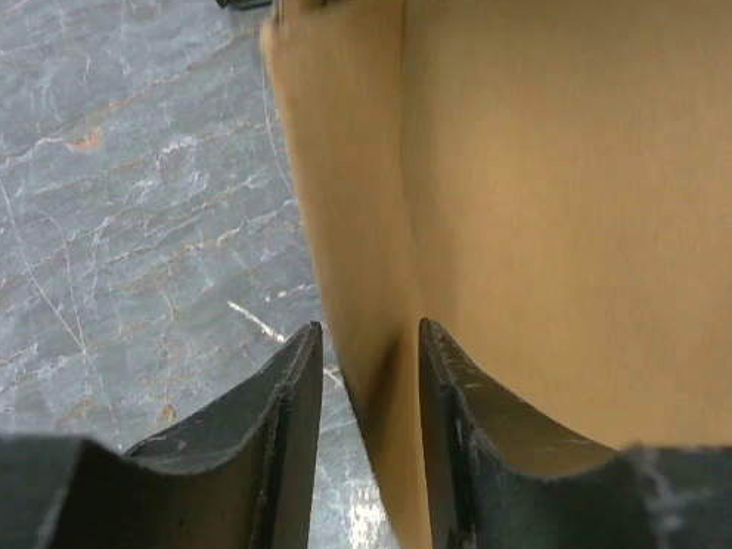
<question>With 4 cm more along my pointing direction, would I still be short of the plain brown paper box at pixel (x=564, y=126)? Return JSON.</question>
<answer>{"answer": true}</answer>
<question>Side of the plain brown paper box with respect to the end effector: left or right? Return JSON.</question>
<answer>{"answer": "right"}</answer>
